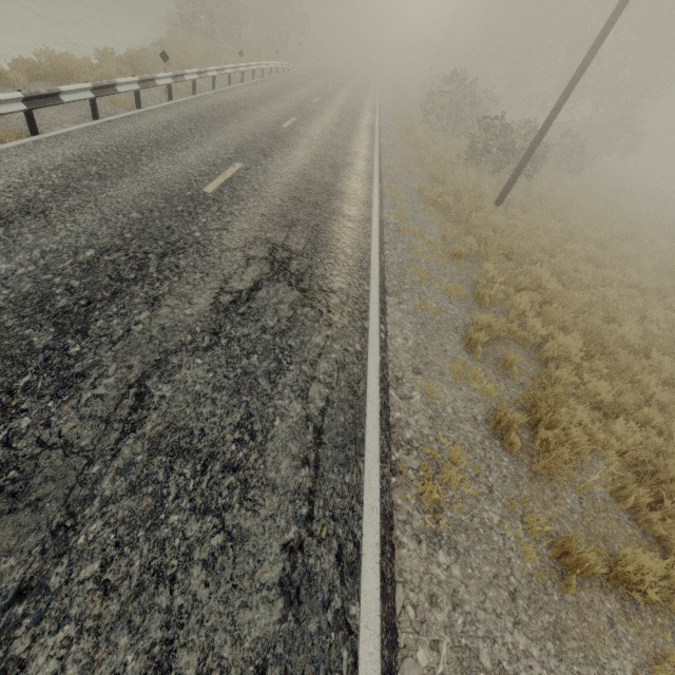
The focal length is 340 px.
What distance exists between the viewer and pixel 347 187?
959 centimetres

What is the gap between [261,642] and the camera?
7.42ft

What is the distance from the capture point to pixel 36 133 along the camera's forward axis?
22.8ft

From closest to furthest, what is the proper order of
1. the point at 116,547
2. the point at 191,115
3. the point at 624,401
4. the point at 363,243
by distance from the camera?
the point at 116,547
the point at 624,401
the point at 363,243
the point at 191,115

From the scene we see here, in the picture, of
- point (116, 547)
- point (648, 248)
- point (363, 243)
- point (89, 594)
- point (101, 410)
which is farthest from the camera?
point (648, 248)

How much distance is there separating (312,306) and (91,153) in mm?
5923

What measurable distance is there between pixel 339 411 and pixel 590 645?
3.01 metres

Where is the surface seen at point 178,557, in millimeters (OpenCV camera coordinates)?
(-1154, 1598, 2453)

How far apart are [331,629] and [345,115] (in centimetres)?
2081

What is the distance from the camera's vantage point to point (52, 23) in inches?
747

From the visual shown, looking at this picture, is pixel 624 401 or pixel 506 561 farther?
pixel 624 401

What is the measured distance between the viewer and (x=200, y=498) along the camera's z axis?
9.10ft

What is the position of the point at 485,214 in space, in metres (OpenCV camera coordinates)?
(4.85, -4.02, 11.05)

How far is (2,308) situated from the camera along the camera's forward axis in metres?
3.55

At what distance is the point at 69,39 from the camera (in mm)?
17078

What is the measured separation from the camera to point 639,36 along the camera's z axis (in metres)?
28.0

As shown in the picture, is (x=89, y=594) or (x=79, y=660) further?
(x=89, y=594)

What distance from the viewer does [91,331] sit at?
3.62m

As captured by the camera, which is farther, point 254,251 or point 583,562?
point 254,251
